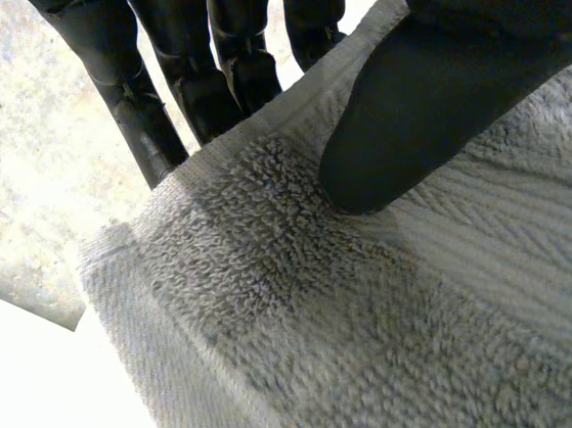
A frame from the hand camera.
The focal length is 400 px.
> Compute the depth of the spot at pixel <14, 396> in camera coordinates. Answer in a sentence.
In camera coordinates, the spot at pixel <14, 396> has a depth of 38.4 centimetres.
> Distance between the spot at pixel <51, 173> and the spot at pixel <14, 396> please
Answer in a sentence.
The spot at pixel <14, 396> lies at a distance from the spot at pixel <51, 173> of about 24.9 centimetres.
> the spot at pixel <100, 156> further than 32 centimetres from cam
yes
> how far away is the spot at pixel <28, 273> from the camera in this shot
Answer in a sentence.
From where the picture was taken, the spot at pixel <28, 273> is about 51.2 centimetres away.
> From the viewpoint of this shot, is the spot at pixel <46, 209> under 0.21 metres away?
no
